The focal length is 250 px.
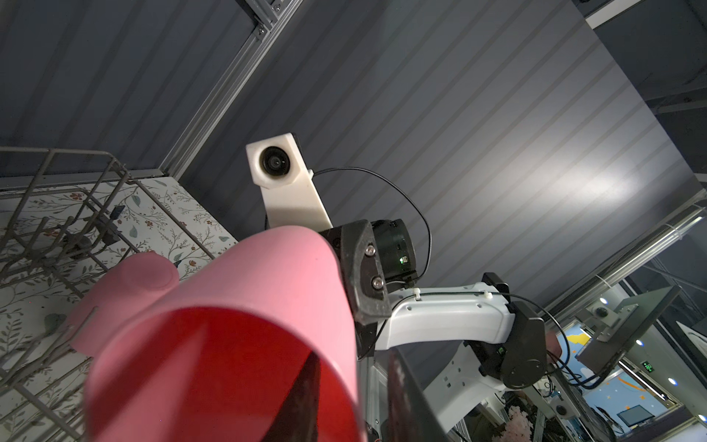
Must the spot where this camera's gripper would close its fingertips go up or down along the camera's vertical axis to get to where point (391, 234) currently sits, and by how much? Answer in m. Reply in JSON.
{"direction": "up", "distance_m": 0.038}

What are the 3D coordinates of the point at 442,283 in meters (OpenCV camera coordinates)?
(0.253, 0.165, 0.707)

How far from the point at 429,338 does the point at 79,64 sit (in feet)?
2.02

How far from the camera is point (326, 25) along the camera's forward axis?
0.59m

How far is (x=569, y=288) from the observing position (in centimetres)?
68.2

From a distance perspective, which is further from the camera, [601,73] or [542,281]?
[542,281]

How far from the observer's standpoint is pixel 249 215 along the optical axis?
71.6 centimetres

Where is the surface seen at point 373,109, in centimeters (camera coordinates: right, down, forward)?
(4.9, -26.1, 61.9)

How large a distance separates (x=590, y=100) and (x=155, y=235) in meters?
0.99

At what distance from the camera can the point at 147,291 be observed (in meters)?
0.27

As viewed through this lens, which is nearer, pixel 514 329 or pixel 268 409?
pixel 268 409

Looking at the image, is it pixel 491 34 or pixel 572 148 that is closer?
pixel 491 34

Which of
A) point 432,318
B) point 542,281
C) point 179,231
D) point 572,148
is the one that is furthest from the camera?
point 542,281

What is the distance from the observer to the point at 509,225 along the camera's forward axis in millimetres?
654

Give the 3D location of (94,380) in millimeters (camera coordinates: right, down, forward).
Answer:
(-67, 39, 64)

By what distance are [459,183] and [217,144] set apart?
2.161ft

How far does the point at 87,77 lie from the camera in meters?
0.39

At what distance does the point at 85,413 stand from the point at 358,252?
0.388 ft

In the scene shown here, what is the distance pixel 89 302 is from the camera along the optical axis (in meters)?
0.27

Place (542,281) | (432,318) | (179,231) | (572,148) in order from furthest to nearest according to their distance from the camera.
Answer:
(542,281) → (572,148) → (179,231) → (432,318)

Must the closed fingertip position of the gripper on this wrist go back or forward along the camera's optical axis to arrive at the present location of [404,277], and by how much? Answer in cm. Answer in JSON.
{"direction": "forward", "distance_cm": 18.1}

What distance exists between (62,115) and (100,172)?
0.497 ft

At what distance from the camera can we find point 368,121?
0.63 meters

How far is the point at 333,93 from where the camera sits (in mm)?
620

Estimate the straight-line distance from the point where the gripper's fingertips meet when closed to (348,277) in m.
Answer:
0.05

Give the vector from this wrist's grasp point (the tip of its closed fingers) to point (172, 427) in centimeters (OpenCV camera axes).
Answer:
(-6.2, 1.6, -0.9)

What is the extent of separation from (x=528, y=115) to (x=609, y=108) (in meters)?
0.18
